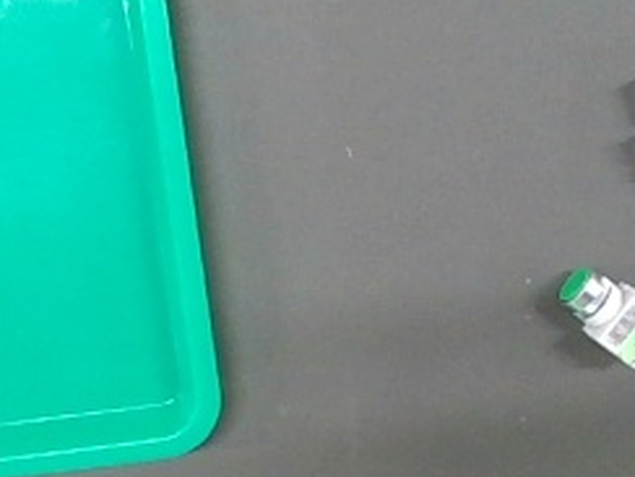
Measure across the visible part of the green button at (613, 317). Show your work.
Real size ≈ 3.7 cm
Edge pixels: (596, 342), (634, 289)
Size in pixels = sqrt((634 - 596)^2 + (342 - 289)^2) = 65 px
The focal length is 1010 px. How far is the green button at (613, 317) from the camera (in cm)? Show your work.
Depth = focal length * real size / size in pixels = 1010 * 3.7 / 65 = 57.5 cm
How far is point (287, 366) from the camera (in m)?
0.61
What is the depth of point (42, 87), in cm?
56.9
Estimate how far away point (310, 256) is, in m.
0.60
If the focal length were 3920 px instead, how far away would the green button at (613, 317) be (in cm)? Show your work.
Depth = focal length * real size / size in pixels = 3920 * 3.7 / 65 = 223.1 cm
